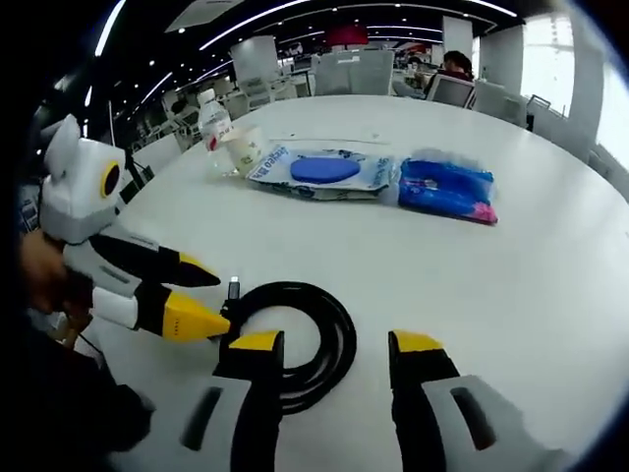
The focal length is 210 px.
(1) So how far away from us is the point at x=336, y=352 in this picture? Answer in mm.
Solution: The point at x=336, y=352 sits about 142 millimeters away.
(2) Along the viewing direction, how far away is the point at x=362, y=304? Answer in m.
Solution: About 0.172 meters.
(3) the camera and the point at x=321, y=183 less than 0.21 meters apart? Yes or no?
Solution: No.
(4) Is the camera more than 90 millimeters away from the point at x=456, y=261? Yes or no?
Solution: Yes.
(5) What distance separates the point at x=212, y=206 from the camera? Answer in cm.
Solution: Around 30.0 centimeters.
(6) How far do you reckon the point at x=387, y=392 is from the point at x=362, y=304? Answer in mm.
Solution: About 80 millimeters.
